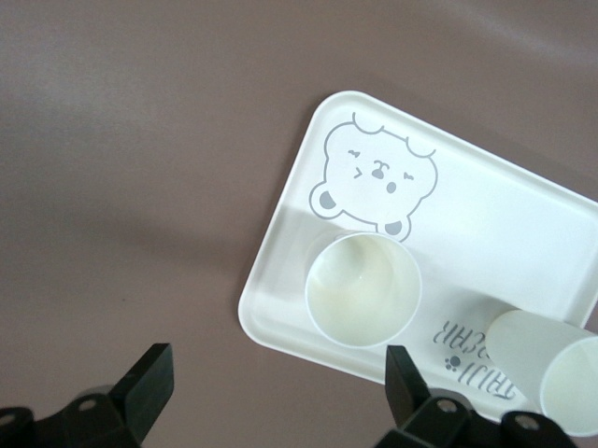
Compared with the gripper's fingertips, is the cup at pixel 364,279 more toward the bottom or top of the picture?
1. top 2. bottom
1.
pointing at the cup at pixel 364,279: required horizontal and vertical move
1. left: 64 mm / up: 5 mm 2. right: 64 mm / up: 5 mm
2.
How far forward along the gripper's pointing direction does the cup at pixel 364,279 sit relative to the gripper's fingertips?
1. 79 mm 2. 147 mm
2.
